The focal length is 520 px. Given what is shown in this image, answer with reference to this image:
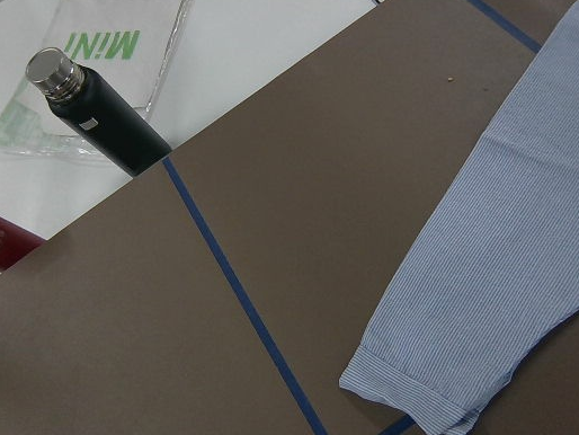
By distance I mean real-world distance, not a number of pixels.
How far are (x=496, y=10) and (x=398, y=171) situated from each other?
0.222 metres

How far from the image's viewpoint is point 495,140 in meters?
0.516

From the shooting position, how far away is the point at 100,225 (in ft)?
2.054

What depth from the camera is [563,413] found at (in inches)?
16.07

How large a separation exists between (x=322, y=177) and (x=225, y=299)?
163 mm

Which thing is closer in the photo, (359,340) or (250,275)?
(359,340)

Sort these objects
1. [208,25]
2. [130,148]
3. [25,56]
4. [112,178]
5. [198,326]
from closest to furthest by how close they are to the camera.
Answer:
[198,326]
[130,148]
[112,178]
[208,25]
[25,56]

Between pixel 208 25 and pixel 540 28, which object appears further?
pixel 208 25

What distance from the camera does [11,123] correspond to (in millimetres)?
907

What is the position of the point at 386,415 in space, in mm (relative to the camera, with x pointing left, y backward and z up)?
(-84, -448, -170)

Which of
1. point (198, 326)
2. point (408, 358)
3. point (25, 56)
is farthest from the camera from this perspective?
point (25, 56)

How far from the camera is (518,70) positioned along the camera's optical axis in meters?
0.540

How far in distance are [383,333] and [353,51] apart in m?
0.332

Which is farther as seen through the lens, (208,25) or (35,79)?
(208,25)

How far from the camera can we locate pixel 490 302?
0.458 metres

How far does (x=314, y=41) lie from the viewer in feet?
2.567

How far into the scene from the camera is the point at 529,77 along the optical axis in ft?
1.746

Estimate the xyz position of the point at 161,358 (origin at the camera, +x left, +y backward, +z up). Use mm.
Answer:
(129, -534, -143)

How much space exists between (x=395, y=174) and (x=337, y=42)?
196 mm

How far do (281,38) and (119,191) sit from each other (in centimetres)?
35.0

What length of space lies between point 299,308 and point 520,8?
405mm

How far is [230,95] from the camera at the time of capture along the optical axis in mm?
790

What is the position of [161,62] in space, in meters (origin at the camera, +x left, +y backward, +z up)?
(0.206, -0.856, 0.250)
